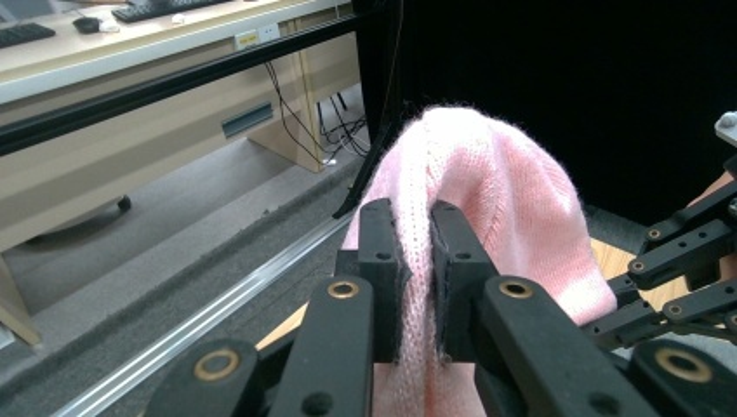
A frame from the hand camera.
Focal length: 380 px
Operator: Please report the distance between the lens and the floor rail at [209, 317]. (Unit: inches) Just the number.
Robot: 45.7
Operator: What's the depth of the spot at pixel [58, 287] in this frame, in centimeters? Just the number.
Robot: 128.2
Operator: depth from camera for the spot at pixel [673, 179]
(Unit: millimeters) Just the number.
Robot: 1106
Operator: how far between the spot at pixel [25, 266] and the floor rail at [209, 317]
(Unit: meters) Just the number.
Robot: 0.795
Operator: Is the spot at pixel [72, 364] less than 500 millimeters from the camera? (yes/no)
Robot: No.
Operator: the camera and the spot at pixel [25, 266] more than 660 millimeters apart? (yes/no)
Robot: Yes.
